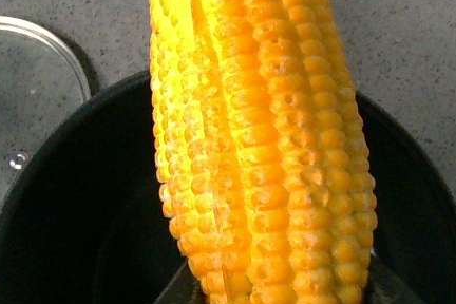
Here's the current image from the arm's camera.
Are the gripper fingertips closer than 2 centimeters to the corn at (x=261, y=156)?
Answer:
No.
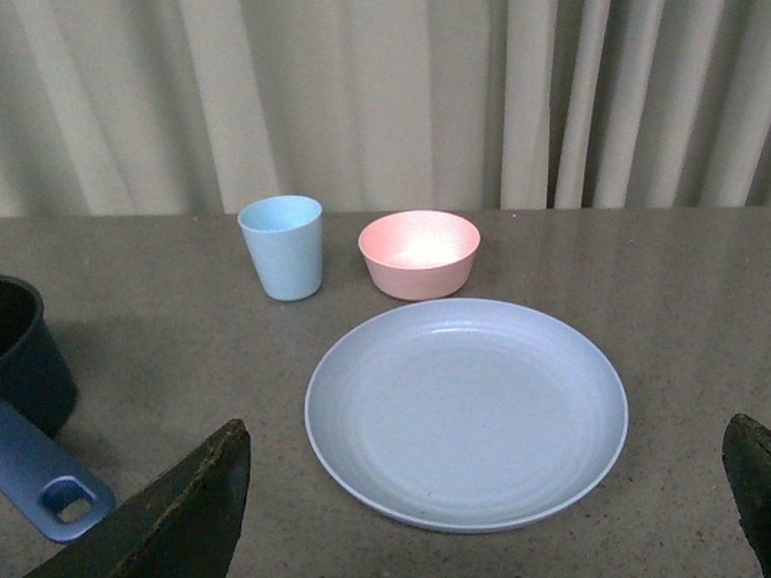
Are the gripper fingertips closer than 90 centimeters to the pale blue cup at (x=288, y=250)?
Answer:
Yes.
